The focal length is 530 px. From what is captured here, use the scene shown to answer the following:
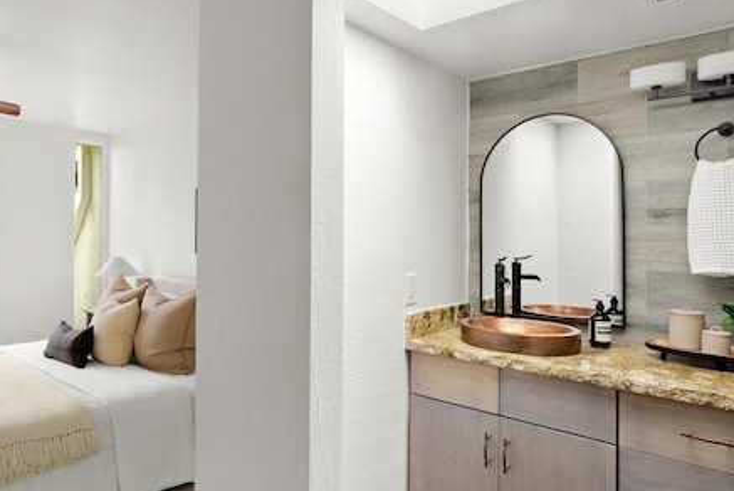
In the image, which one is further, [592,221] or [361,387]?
[592,221]

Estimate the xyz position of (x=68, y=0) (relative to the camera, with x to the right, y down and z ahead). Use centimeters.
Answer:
(-138, -113, 230)

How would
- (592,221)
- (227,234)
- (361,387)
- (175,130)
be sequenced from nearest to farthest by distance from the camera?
(227,234), (361,387), (592,221), (175,130)

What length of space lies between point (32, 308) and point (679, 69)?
17.2 ft

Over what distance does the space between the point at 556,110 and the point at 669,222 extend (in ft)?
2.31

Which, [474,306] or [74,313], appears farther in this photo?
[74,313]

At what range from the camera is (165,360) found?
3203 mm

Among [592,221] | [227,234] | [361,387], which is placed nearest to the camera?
[227,234]

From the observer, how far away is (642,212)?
2433 millimetres

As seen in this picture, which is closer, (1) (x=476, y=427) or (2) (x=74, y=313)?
(1) (x=476, y=427)

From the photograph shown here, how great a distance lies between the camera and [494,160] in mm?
2778

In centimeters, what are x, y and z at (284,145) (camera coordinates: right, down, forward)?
(-23, -28, 146)

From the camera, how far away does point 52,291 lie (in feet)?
16.0

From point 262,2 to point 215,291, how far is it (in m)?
0.88

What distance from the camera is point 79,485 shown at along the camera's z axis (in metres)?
2.40

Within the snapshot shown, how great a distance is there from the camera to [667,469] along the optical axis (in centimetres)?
179

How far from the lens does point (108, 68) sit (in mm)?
3263

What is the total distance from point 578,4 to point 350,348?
1.51 metres

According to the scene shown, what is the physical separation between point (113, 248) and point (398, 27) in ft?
14.3

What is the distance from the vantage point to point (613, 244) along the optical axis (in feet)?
8.15

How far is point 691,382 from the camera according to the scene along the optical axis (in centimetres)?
180

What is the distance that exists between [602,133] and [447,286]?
0.98 meters

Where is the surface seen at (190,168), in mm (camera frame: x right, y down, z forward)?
(-1544, -667, 4459)
